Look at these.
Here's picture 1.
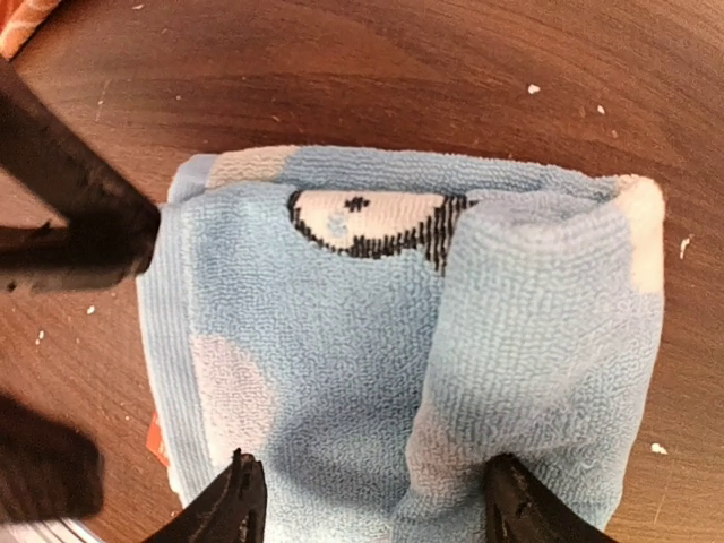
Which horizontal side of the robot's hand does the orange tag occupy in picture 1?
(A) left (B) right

A

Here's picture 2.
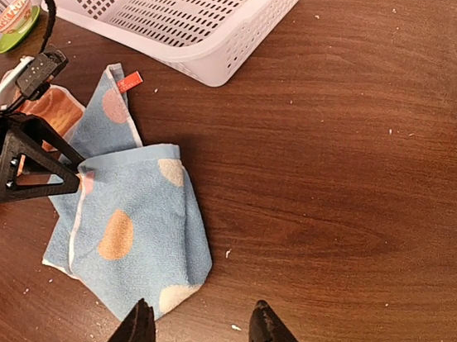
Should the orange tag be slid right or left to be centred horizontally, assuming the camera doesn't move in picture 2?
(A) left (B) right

B

